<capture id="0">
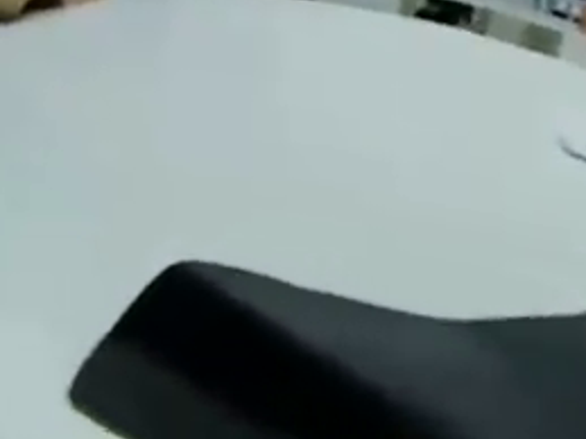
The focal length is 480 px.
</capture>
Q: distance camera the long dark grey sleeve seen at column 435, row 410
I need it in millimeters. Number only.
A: 137
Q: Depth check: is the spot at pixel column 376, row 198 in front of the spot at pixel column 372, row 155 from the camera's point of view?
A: yes
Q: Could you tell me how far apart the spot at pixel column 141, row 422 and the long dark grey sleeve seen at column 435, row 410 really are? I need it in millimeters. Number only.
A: 92
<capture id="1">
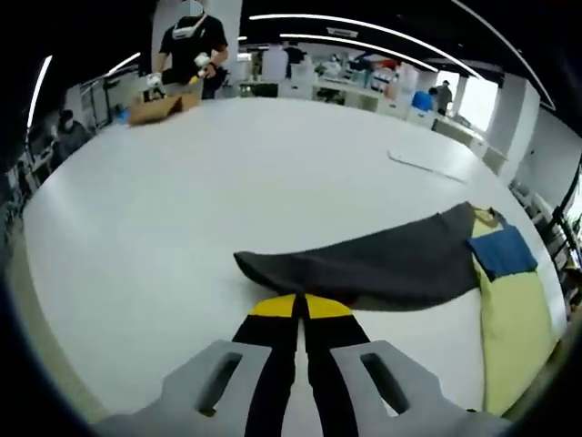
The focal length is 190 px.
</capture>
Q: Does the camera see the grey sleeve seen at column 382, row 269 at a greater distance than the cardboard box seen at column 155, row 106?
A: no
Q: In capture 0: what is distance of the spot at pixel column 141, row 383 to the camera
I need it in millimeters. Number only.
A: 142
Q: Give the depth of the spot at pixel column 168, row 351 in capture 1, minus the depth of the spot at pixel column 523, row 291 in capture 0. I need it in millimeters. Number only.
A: -101
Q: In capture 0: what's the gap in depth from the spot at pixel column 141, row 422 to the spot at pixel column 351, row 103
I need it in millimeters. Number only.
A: 286
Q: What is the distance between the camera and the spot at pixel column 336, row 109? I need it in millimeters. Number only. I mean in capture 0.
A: 397
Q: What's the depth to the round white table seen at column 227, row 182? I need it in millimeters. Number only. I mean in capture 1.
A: 304
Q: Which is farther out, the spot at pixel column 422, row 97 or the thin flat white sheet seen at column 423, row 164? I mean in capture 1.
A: spot at pixel column 422, row 97
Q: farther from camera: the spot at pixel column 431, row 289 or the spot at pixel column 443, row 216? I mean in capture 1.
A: spot at pixel column 443, row 216
